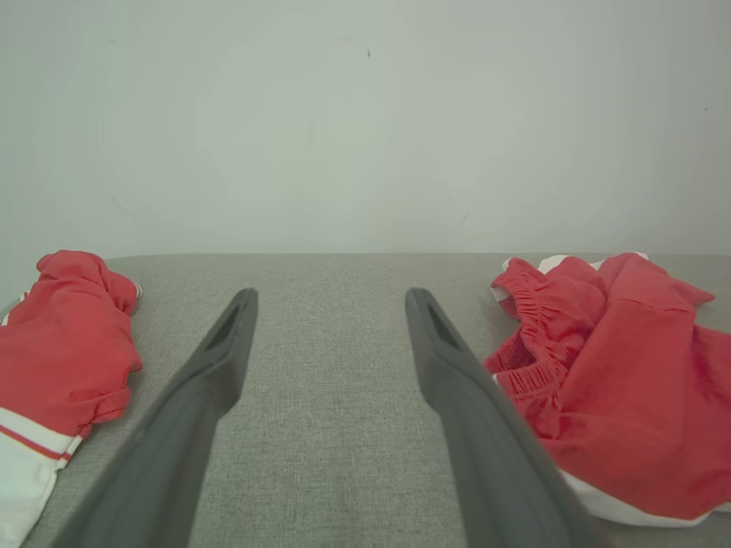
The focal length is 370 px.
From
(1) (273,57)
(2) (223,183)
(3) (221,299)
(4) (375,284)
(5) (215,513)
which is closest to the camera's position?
(5) (215,513)

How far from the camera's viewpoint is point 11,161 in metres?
0.509

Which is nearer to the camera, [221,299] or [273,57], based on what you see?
[221,299]

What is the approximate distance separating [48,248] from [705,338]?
861 mm

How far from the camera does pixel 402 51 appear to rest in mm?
538

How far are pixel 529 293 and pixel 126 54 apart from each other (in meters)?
0.595

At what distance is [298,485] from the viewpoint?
0.191 metres

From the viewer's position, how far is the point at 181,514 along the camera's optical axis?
0.193 feet

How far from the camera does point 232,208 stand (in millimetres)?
591

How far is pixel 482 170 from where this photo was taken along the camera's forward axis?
624mm

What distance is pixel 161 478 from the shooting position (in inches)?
2.13

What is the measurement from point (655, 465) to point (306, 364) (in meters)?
0.211

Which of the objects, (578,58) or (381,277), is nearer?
(381,277)

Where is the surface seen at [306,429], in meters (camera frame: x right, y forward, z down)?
(-0.036, 0.220, 0.097)

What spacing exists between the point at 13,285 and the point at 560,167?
0.981 meters

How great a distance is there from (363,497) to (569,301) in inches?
8.15

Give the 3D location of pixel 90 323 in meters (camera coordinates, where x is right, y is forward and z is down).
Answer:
(-0.193, 0.235, 0.034)

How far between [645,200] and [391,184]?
0.457 m

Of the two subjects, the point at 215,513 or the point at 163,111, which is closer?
the point at 215,513

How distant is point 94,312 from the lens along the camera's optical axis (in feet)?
0.804

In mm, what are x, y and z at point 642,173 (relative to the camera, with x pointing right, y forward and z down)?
(470, 663, -170)

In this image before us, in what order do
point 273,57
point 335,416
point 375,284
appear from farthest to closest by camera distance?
1. point 273,57
2. point 375,284
3. point 335,416

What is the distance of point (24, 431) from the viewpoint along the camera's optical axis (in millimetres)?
184
